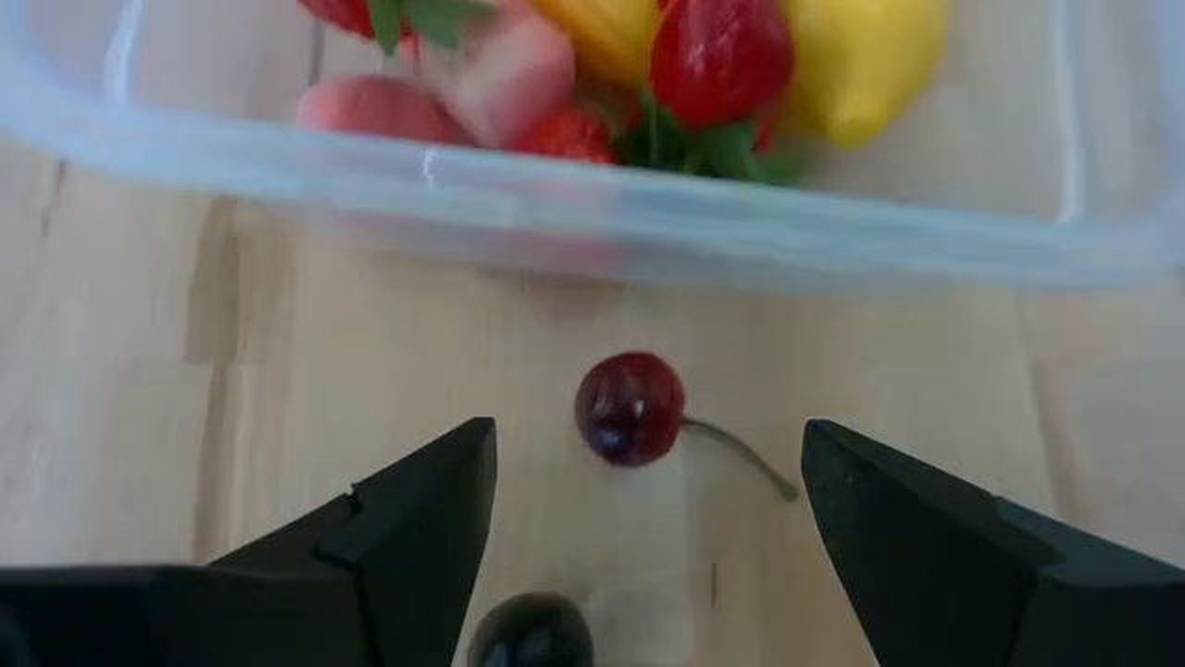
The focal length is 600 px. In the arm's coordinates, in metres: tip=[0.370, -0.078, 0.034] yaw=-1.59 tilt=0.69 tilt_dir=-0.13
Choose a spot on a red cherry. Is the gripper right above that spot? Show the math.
Red cherry: at (630, 408)
Where the gripper would land: (644, 452)
Offset right in the picture ≈ -0.003 m
Offset up in the picture ≈ 0.008 m
Picture right, in the arm's axes = (cos(yaw), sin(yaw)) = (cos(-1.59), sin(-1.59)) = (-0.019, -1.000)
Picture up, in the arm's axes = (-sin(yaw), cos(yaw)) = (1.000, -0.019)
Move = offset right × picture right + offset up × picture up = -0.003 × (-0.019, -1.000) + 0.008 × (1.000, -0.019) = (0.008, 0.003) m
Goal = tip + move = (0.370, -0.078) + (0.008, 0.003) = (0.378, -0.075) m
Length of the move = √(0.008² + 0.003²) = 0.009 m
Lined up (within 0.02 m)? 0.009 < 0.02, so yes
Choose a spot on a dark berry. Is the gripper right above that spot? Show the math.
Dark berry: at (532, 632)
Where the gripper would land: (644, 452)
Offset right in the picture ≈ -0.020 m
Offset up in the picture ≈ -0.032 m
Picture right, in the arm's axes = (cos(yaw), sin(yaw)) = (cos(-1.59), sin(-1.59)) = (-0.019, -1.000)
Picture up, in the arm's axes = (-sin(yaw), cos(yaw)) = (1.000, -0.019)
Move = offset right × picture right + offset up × picture up = -0.020 × (-0.019, -1.000) + (-0.032) × (1.000, -0.019) = (-0.032, 0.021) m
Goal = tip + move = (0.370, -0.078) + (-0.032, 0.021) = (0.338, -0.057) m
Length of the move = √((-0.032)² + 0.021²) = 0.038 m
Lined up (within 0.02 m)? 0.038 ≥ 0.02, so no
